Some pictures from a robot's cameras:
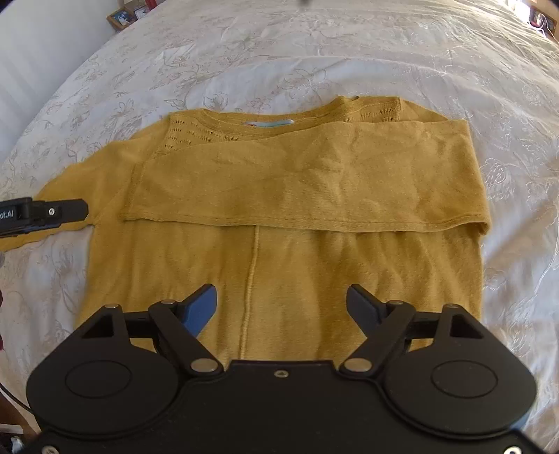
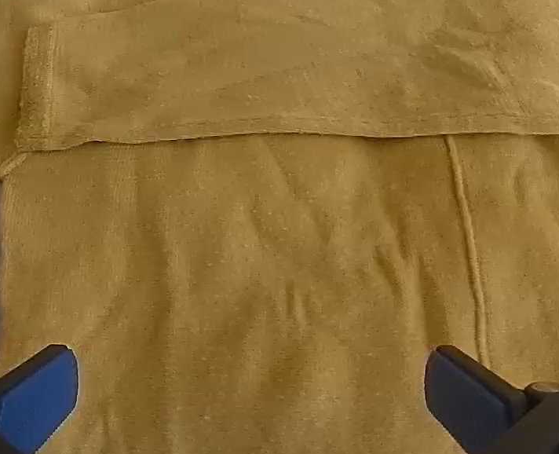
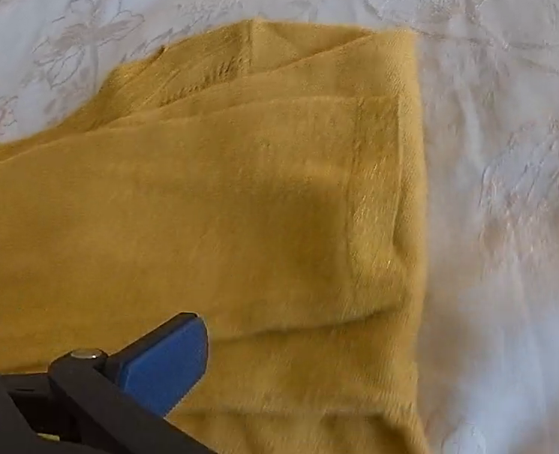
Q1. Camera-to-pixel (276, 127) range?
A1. Pixel (276, 127) lies at roughly 21.1cm from the camera.

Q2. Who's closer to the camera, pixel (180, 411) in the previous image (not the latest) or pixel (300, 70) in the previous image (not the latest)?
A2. Between pixel (180, 411) in the previous image (not the latest) and pixel (300, 70) in the previous image (not the latest), the lens is nearest to pixel (180, 411) in the previous image (not the latest).

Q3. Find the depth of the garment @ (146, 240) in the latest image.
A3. Seen from the camera, the garment @ (146, 240) in the latest image lies at a depth of 21.4cm.

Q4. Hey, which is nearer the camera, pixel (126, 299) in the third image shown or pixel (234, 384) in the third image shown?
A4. Of the two, pixel (126, 299) in the third image shown and pixel (234, 384) in the third image shown, the one nearest the camera is pixel (234, 384) in the third image shown.

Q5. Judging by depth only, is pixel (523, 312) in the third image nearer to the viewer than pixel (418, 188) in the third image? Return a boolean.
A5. True

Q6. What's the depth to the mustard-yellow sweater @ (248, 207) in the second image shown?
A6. The range from the camera to the mustard-yellow sweater @ (248, 207) in the second image shown is 24.2cm.

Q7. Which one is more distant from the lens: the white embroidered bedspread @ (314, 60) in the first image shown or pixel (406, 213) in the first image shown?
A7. Of the white embroidered bedspread @ (314, 60) in the first image shown and pixel (406, 213) in the first image shown, the one sitting further away is the white embroidered bedspread @ (314, 60) in the first image shown.

